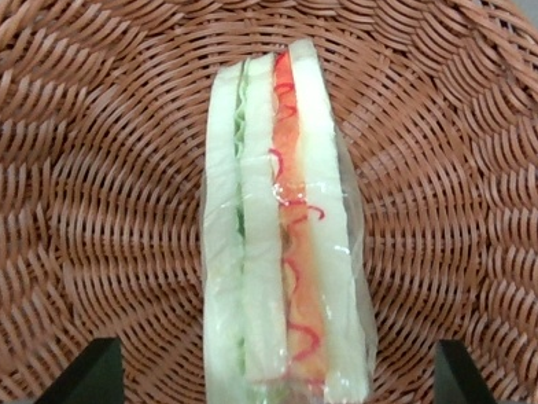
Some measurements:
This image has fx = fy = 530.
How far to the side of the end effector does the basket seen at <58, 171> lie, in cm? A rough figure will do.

Left 12 centimeters.

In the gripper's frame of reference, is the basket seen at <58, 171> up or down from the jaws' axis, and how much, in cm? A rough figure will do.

Up 4 centimeters.

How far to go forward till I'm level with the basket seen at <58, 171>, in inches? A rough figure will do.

4 inches.

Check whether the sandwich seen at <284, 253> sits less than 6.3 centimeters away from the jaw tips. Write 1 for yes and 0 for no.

1

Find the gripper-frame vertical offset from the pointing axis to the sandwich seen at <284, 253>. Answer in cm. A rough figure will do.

Up 3 centimeters.

